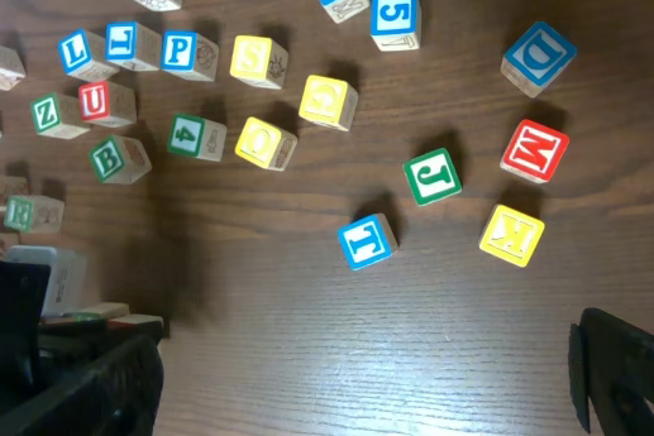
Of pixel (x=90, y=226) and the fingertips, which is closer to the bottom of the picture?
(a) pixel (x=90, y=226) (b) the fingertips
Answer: (b)
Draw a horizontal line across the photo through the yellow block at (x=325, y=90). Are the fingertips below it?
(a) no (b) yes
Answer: (b)
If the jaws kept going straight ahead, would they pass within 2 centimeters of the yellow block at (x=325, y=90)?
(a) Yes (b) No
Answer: (b)
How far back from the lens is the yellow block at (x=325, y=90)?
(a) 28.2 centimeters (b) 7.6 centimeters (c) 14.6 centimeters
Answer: (a)
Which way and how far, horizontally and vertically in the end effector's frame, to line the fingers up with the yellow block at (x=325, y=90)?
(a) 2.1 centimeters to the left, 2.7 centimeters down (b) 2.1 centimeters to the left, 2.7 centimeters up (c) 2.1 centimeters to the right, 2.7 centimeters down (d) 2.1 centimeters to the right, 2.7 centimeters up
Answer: (b)
